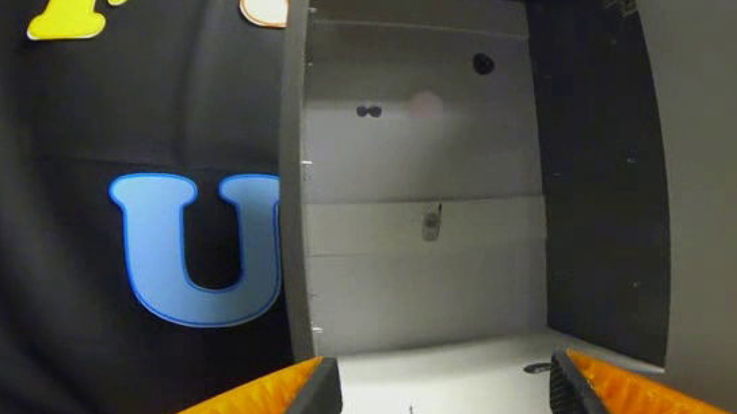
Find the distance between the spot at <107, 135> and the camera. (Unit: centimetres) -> 66.7 cm
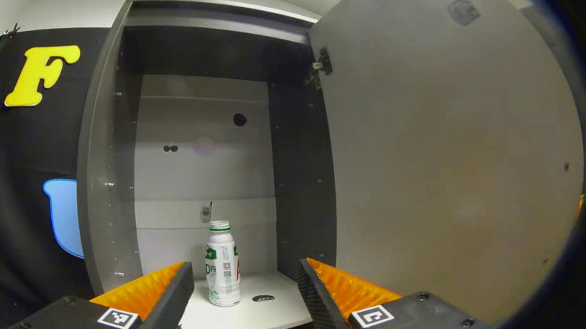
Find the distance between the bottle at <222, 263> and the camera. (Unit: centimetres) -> 36.8 cm
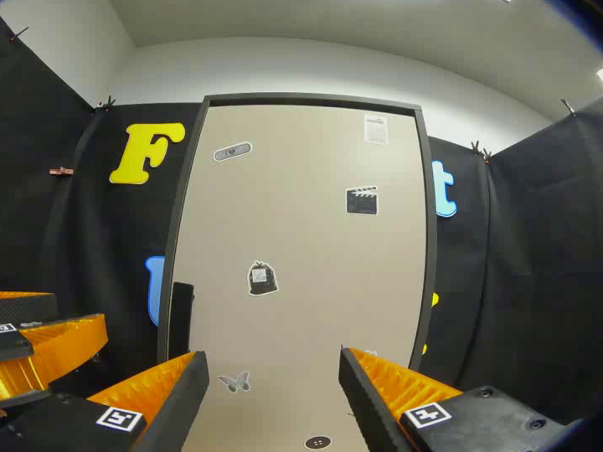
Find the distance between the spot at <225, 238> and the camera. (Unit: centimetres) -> 36.2 cm
